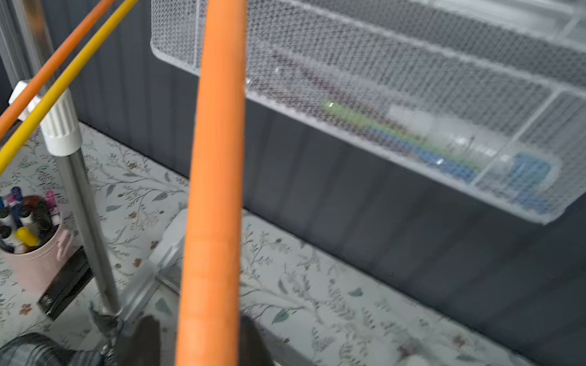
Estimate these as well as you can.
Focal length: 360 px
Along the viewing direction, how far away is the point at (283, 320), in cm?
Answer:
About 59.8 cm
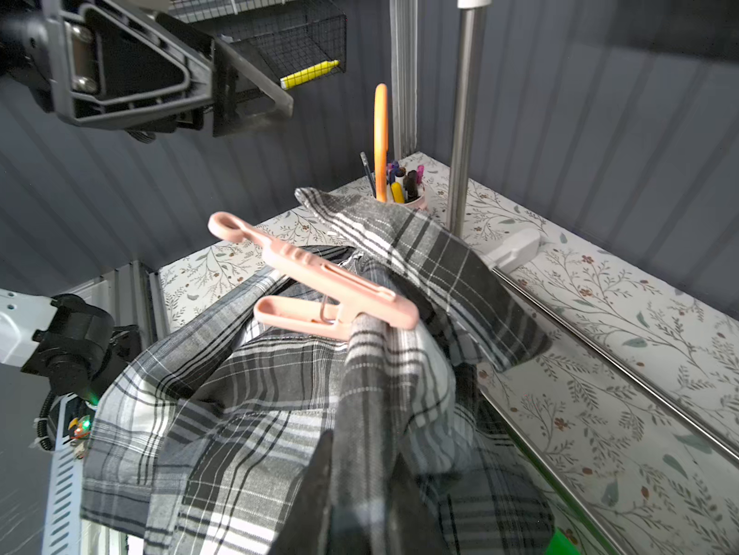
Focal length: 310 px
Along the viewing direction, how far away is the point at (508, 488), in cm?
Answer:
About 9.1 cm
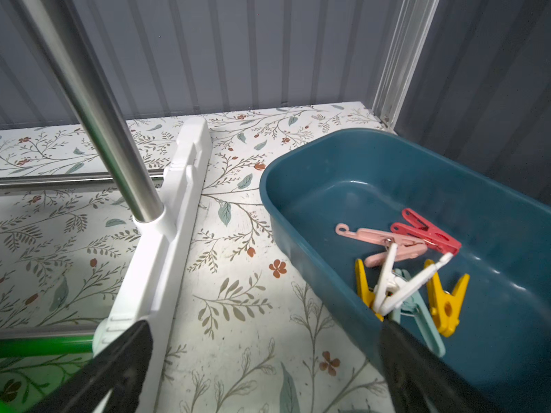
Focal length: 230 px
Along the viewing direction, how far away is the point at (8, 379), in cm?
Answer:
About 15.6 cm
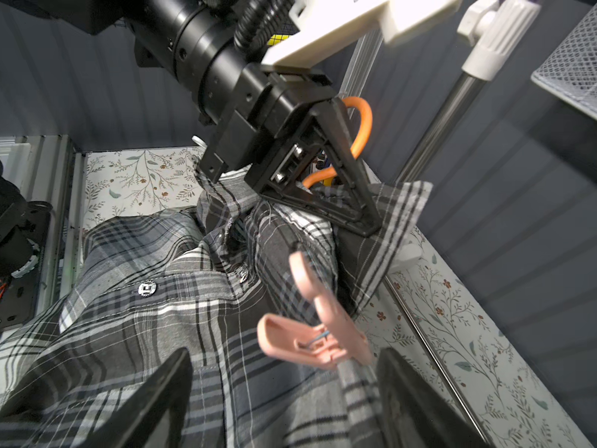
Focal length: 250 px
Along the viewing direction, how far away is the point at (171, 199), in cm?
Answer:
About 51.3 cm
